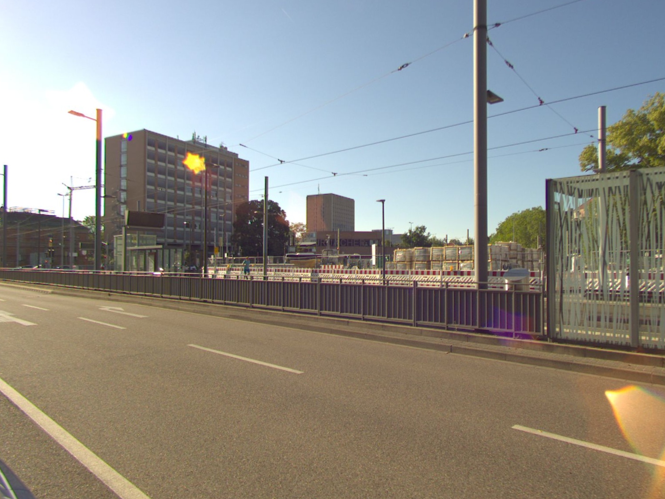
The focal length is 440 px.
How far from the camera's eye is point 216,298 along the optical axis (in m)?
14.2

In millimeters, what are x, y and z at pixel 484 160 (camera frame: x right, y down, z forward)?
(2867, -1623, 8207)

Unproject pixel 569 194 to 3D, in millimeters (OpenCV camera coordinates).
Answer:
(3875, -879, 7073)

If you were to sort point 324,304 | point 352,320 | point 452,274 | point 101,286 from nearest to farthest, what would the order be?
point 352,320 → point 324,304 → point 101,286 → point 452,274

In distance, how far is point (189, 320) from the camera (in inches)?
485

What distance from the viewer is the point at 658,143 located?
153ft

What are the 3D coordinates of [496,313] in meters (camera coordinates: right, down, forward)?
(2.98, 1.12, 7.87)

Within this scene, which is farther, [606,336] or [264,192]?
[264,192]

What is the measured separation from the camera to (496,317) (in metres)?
7.89

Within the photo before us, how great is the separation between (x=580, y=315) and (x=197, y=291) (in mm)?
11773

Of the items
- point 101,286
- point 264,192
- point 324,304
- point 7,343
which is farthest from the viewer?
point 264,192

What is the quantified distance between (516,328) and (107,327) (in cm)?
897

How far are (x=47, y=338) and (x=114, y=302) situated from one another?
32.7 ft

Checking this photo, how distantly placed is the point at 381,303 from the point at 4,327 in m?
8.55

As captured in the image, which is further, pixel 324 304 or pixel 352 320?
pixel 324 304

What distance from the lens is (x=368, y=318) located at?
9974 mm

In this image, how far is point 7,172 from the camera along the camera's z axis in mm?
36186

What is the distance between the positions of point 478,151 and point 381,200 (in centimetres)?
1437

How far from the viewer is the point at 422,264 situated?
1049 inches

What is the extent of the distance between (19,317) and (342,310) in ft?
30.1

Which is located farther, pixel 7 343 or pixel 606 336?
pixel 7 343

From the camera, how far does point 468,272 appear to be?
2314cm

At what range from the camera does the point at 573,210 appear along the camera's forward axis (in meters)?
7.03
